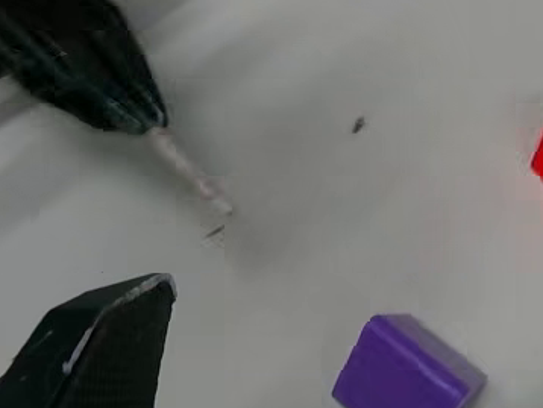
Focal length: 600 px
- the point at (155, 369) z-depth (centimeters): 10
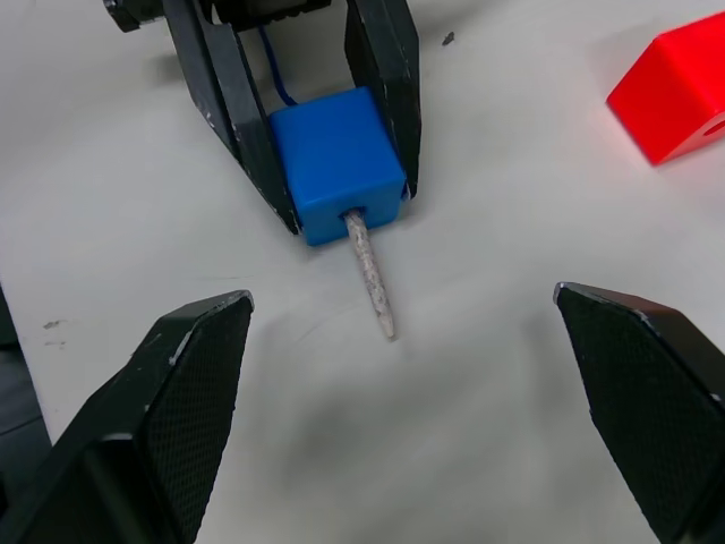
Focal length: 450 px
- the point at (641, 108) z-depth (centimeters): 14
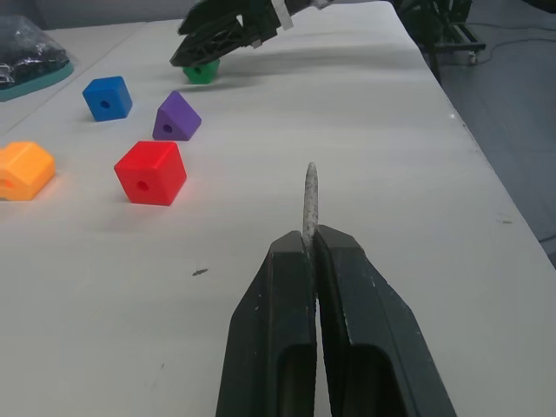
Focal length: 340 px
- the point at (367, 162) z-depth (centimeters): 23
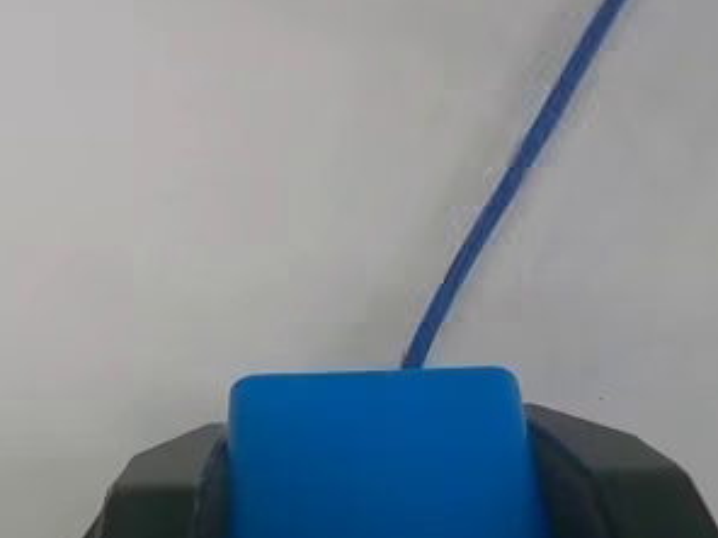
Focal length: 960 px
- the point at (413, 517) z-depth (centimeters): 8
